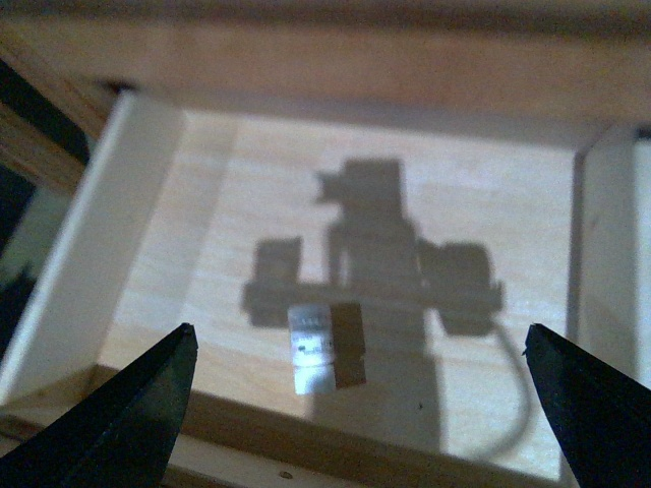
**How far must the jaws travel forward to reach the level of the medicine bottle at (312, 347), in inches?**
About 5.1 inches, forward only.

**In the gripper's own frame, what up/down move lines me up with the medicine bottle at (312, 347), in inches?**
It's 5.0 inches down in the gripper's frame.

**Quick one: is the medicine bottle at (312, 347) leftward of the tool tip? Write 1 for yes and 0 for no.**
1

